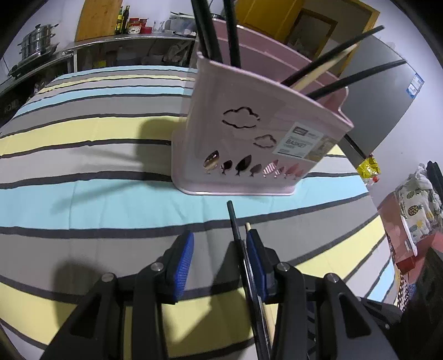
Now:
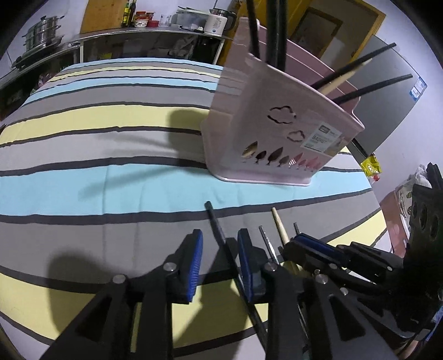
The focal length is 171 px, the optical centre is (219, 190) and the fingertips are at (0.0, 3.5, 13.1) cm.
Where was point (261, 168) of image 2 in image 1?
[231, 179]
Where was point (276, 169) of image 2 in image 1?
[249, 179]
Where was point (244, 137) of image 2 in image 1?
[203, 146]
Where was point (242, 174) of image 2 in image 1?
[211, 186]
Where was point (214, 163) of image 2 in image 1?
[178, 176]
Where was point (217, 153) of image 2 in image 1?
[180, 165]
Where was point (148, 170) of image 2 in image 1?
[111, 185]
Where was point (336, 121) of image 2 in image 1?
[314, 120]
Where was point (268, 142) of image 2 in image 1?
[231, 150]
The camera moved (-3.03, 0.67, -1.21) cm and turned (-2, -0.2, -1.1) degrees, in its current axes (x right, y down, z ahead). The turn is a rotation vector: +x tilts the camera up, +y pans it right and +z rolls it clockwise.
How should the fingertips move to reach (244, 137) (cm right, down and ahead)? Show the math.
Match in image 1: (203, 146)
Lens distortion: small
With the camera's turn undone = (203, 146) rotated by (2, 0.2, 1.1) degrees = (204, 139)
Disparity in x = 204 - 244 = -40 px
Pixels from centre = 204 - 219 = -15 px
Depth = (focal length * move right - pixels from centre * move ahead) / disparity = (171 * (-3.03) - (-15) * (-1.21)) / (-40) = (-518.13 - 18.15) / (-40) = -536.28 / (-40) = 13.4 cm
Right of the camera: about 2.1 cm
Down from the camera: about -4.3 cm
Offset = (right, down, depth) - fingertips = (2.1, -4.3, 13.4) - (0.0, 3.5, 13.1) = (2.1, -7.8, 0.3) cm
Between the fingers? no
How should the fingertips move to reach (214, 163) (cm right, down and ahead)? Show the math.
Match in image 1: (178, 176)
Lens distortion: small
With the camera's turn undone = (178, 176) rotated by (2, 0.2, 1.1) degrees = (179, 169)
Disparity in x = 179 - 214 = -35 px
Pixels from centre = 179 - 219 = -40 px
Depth = (focal length * move right - pixels from centre * move ahead) / disparity = (171 * (-3.03) - (-40) * (-1.21)) / (-35) = (-518.13 - 48.4) / (-35) = -566.53 / (-35) = 16.2 cm
Right of the camera = (x - centre x) * depth / focal length = (214 - 219) * 16.2 / 171 = -0.5 cm
Down from the camera = (y - centre y) * depth / focal length = (163 - 190) * 16.2 / 171 = -2.6 cm
Offset = (right, down, depth) - fingertips = (-0.5, -2.6, 16.2) - (0.0, 3.5, 13.1) = (-0.5, -6.1, 3.1) cm
Between the fingers? no
